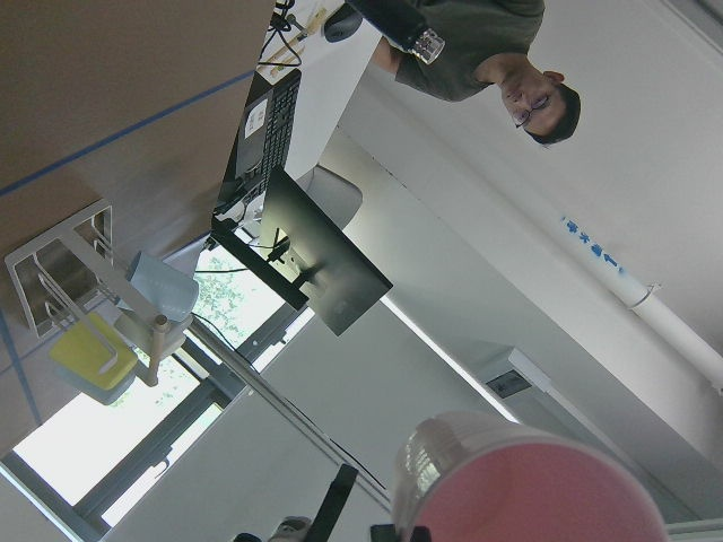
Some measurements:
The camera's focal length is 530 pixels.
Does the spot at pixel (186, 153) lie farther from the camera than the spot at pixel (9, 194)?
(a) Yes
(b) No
(a) Yes
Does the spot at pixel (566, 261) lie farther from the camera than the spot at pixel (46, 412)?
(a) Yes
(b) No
(a) Yes
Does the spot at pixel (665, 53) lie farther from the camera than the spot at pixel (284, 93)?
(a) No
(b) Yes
(b) Yes
